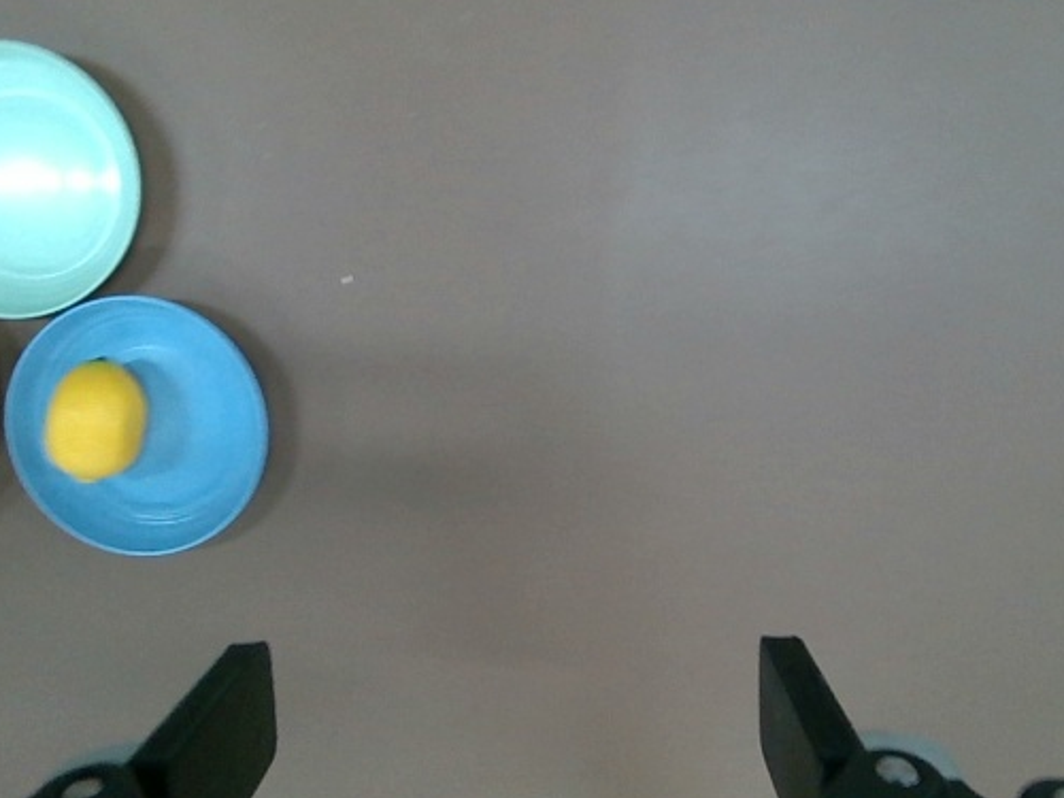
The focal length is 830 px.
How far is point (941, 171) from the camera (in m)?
0.591
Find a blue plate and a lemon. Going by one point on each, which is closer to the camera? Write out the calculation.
Blue plate: at (194, 477), depth ≈ 63.2 cm
Lemon: at (94, 416), depth ≈ 57.3 cm
Compare the depths: 57.3 < 63.2
Closer to the camera: lemon
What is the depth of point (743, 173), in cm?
59.7
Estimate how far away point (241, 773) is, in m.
0.134
